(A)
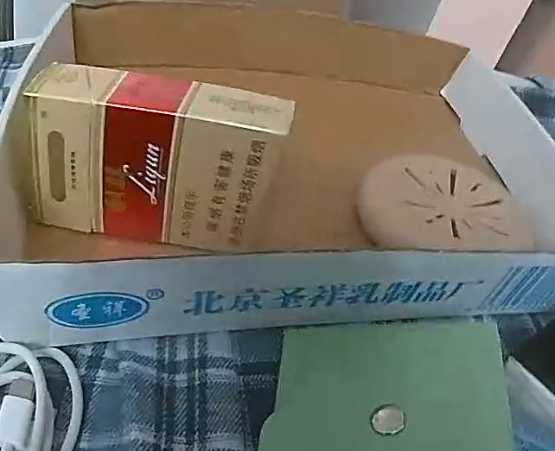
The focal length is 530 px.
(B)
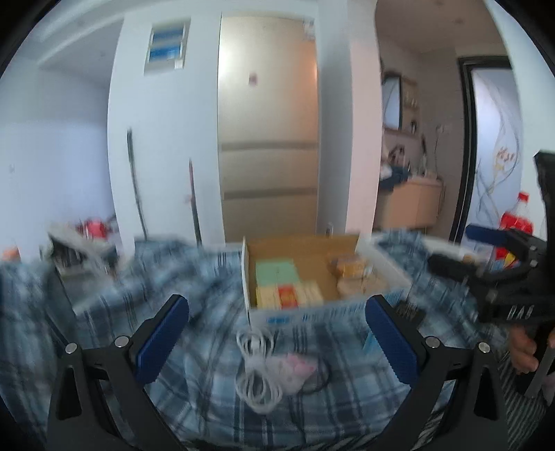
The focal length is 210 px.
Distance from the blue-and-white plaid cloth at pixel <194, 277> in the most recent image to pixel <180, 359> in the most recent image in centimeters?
16.2 cm

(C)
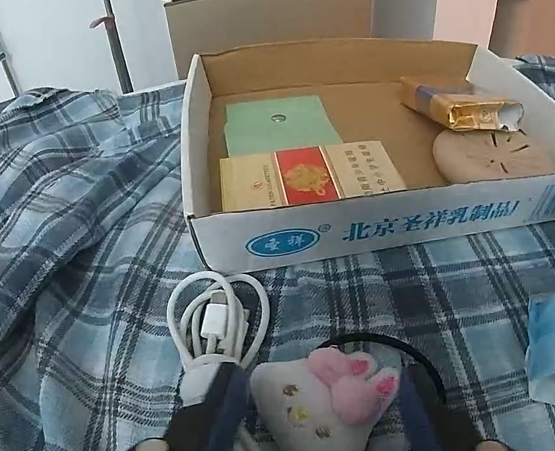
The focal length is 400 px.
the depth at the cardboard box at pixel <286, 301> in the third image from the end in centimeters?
16.4 cm

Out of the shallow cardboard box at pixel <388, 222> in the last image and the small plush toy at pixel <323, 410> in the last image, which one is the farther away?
the shallow cardboard box

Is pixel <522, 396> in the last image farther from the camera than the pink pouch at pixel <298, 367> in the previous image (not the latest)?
nope

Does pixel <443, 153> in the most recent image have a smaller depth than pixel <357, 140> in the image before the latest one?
yep

